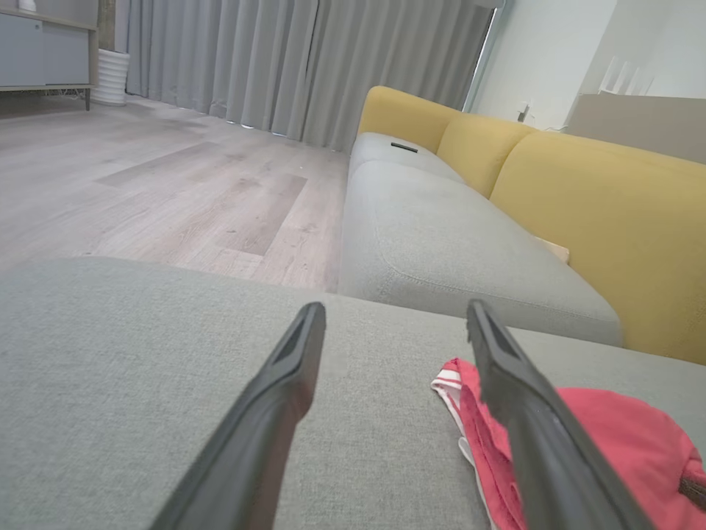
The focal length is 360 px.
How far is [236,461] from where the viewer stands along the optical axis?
0.06m

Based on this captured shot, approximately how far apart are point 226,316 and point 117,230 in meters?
1.06

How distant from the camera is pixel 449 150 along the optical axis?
7.853 ft

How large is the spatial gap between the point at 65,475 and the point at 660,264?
0.94 m

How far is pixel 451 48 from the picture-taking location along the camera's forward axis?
328.6 cm

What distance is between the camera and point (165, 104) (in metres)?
3.52

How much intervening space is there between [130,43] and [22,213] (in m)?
2.95

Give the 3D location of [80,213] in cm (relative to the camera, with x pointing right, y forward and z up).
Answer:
(-87.4, 123.7, 16.3)

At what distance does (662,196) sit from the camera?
2.351 feet

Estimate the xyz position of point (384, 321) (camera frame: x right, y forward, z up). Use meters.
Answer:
(0.035, 0.395, -0.062)

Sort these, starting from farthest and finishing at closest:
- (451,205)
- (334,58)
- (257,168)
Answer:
(334,58) > (257,168) > (451,205)

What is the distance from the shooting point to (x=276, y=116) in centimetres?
356.1

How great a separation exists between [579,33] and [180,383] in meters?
2.33

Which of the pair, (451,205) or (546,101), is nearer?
(451,205)

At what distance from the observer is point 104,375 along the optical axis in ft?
0.82

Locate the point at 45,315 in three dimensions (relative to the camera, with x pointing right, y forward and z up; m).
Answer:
(-0.241, 0.299, -0.040)

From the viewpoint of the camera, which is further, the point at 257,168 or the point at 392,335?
the point at 257,168

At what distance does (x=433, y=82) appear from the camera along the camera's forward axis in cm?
340.3

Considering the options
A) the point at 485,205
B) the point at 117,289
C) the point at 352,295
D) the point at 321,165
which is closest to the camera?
the point at 117,289

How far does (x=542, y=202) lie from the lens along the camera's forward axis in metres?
1.18

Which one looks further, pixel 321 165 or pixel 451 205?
pixel 321 165

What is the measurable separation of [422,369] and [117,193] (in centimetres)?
151.7

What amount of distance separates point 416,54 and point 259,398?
3.84 metres
